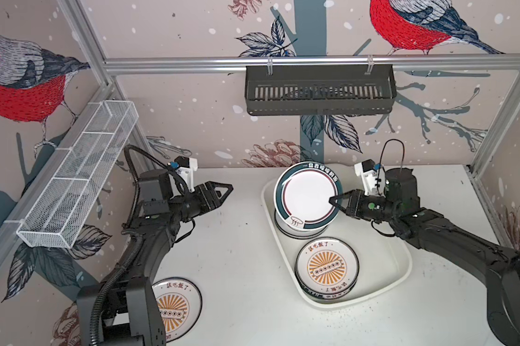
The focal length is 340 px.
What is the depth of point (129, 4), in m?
0.852
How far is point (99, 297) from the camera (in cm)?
43.6
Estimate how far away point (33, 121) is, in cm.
74.0
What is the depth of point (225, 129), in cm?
114.5
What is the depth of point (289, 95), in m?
1.070
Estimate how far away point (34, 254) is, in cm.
73.2
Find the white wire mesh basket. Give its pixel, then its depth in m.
(78, 168), 0.812 m
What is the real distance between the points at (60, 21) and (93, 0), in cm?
9.3
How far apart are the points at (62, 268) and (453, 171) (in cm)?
123.1
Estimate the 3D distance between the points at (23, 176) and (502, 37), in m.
1.202
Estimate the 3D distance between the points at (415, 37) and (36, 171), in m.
0.987
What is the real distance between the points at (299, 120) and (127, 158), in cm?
58.9
